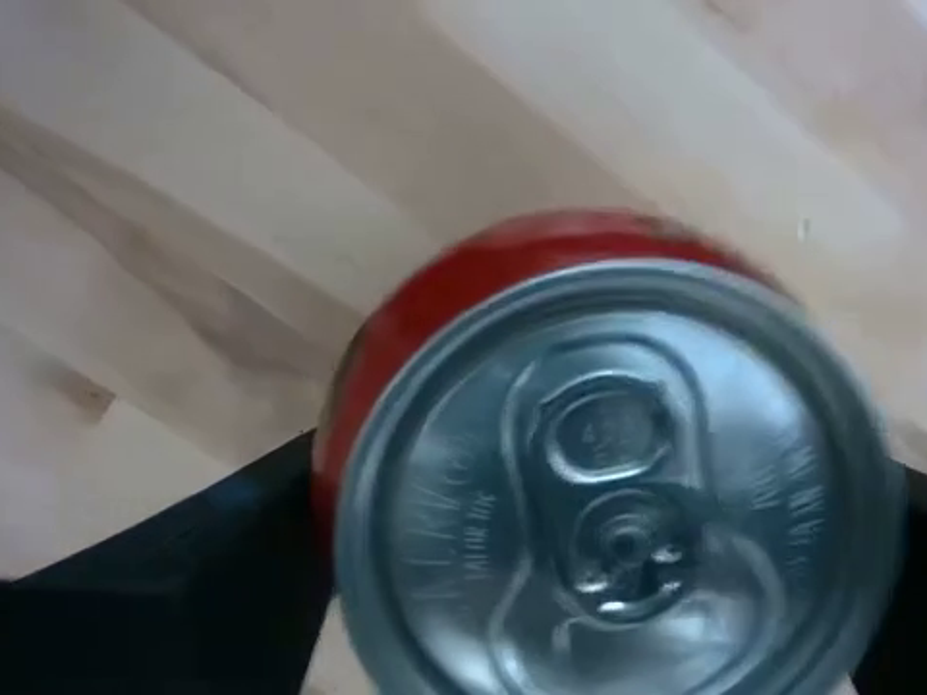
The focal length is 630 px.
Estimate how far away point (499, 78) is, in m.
0.17
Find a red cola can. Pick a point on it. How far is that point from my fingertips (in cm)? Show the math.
Where the fingertips would meet: pixel (575, 447), depth: about 10.9 cm
Red cola can: pixel (607, 475), depth: about 6.9 cm
Forward = object depth - fingertip depth = 6.9 - 10.9 = -4.0 cm
Right of the fingertips: about 0.0 cm
Down from the fingertips: about -0.4 cm
Straight-line distance = sqrt(forward^2 + right^2 + down^2) = sqrt((-4.0)^2 + 0.0^2 + (-0.4)^2) = 4.0 cm
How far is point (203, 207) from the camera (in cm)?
16.7
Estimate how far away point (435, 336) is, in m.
0.07
